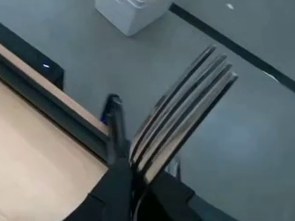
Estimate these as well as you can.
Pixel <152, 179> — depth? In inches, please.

Approximately 3.4 in.

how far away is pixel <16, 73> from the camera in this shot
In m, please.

Approximately 0.302 m.

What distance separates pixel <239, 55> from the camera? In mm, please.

Approximately 1684 mm.

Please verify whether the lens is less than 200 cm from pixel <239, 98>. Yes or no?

Yes.

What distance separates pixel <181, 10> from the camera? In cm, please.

Approximately 173.2 cm.

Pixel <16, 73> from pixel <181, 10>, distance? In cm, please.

Approximately 156.0 cm.

